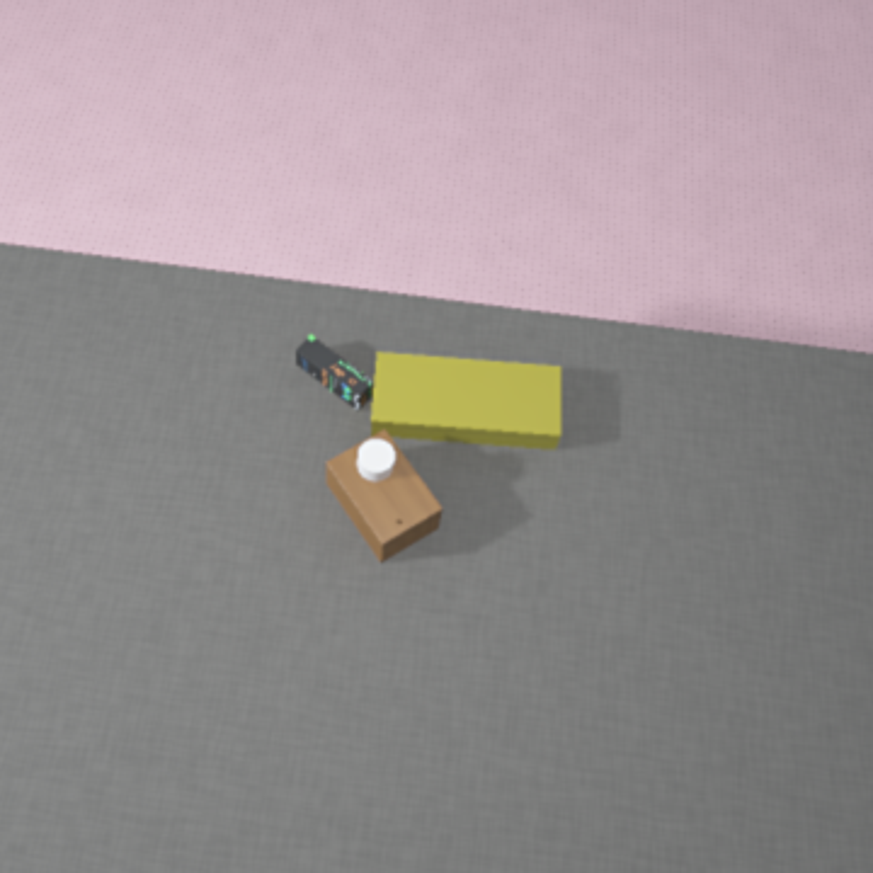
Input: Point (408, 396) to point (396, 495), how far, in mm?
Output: 93
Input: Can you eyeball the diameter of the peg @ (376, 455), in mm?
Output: 27
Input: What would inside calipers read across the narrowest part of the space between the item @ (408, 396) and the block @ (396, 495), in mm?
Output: 13
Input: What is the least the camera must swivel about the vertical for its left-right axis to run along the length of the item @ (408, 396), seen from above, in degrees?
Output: 3
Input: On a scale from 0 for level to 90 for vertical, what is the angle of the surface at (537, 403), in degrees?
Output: 0
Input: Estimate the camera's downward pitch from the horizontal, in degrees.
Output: 62
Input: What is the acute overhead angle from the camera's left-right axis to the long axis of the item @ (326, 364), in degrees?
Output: 39
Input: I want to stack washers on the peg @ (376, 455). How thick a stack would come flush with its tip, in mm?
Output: 16
